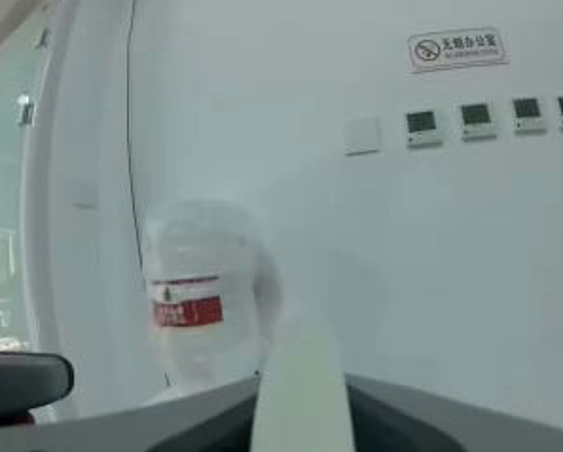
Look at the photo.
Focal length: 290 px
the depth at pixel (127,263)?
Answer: Approx. 38.9 inches.
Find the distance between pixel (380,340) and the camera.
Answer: Approx. 25.5 inches.
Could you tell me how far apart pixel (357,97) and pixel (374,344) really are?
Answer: Approx. 24.8 inches.
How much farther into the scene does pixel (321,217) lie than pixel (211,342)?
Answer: Approx. 5.7 inches.
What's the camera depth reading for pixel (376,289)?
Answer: Approx. 25.9 inches.
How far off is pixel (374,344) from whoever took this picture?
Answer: Approx. 25.7 inches.
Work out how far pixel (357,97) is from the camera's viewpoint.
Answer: Approx. 27.2 inches.
